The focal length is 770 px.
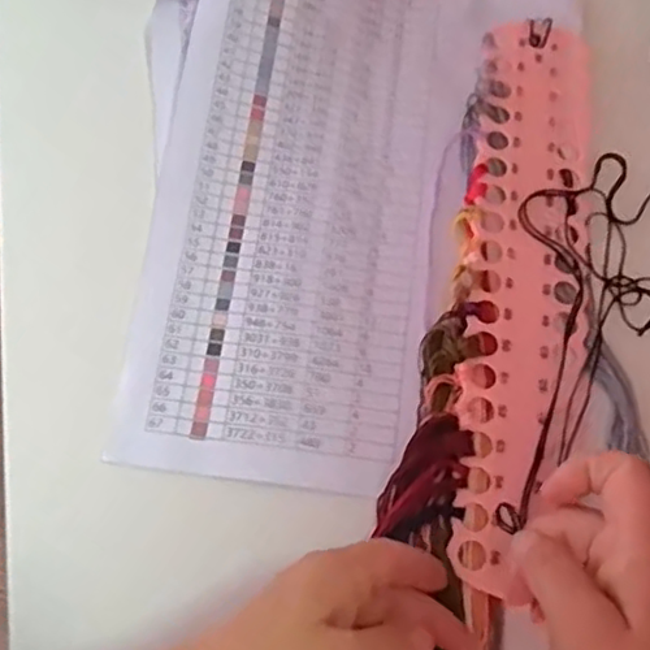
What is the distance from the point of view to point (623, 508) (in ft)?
0.89

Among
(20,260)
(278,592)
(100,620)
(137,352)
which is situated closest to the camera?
(278,592)

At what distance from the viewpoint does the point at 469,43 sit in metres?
0.42

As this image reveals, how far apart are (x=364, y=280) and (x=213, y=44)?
0.15 meters

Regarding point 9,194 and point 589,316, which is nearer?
point 589,316

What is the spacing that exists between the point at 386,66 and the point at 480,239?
11.7 cm

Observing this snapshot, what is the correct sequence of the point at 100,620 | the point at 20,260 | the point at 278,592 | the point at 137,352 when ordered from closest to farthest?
the point at 278,592 < the point at 100,620 < the point at 137,352 < the point at 20,260

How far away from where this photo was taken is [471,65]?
0.41 meters

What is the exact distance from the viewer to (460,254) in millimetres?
371

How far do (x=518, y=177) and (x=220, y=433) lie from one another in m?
0.19

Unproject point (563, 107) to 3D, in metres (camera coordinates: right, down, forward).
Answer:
(0.124, -0.113, 0.404)

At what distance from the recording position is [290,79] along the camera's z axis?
413 millimetres

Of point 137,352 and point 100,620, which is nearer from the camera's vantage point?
point 100,620

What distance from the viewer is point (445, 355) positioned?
35.3 cm

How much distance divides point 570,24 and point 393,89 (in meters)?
0.10

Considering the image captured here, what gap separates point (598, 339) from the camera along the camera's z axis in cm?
35.6

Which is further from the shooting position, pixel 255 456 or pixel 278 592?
pixel 255 456

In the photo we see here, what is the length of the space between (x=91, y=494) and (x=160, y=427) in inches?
1.68

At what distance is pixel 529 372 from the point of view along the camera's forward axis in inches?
13.89

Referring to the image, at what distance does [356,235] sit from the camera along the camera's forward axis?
0.38m

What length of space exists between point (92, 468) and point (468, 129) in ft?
0.81

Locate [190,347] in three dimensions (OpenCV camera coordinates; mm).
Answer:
(-64, 11, 365)

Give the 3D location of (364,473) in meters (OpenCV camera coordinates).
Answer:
(0.018, 0.066, 0.343)
